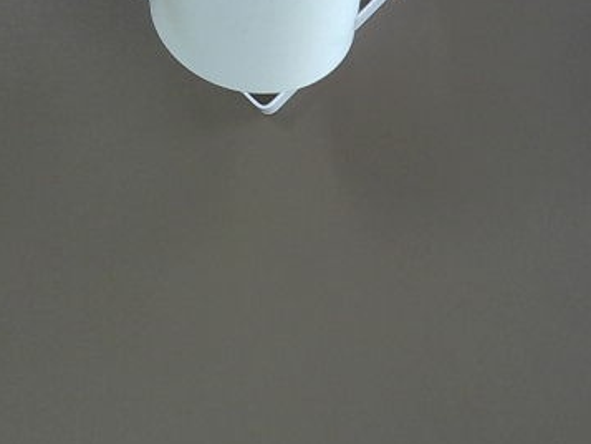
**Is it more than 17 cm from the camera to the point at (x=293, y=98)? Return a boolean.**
true

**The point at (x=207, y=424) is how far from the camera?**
35.4 cm

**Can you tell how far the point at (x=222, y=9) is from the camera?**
22.3 cm

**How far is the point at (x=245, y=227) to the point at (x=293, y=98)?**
6.4 cm

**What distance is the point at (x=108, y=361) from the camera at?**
36.0 cm

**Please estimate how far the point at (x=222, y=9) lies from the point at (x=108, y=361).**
19.7 cm

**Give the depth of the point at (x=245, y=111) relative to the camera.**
35.9 cm

